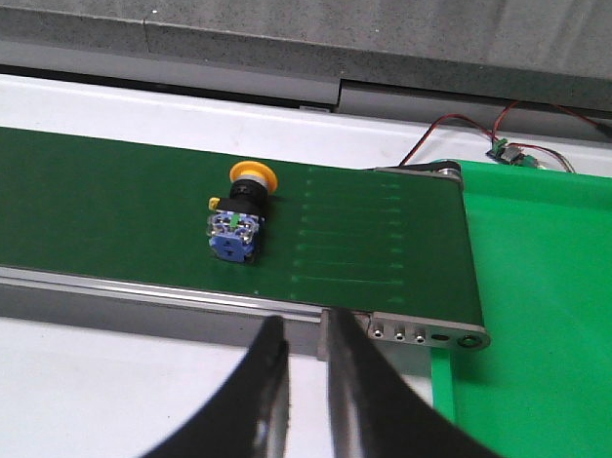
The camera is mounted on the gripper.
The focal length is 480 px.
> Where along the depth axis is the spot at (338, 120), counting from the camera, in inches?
23.4 in
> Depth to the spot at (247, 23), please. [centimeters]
54.5 cm
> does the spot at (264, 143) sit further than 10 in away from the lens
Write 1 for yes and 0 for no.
1
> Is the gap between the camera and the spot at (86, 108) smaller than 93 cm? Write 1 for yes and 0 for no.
1
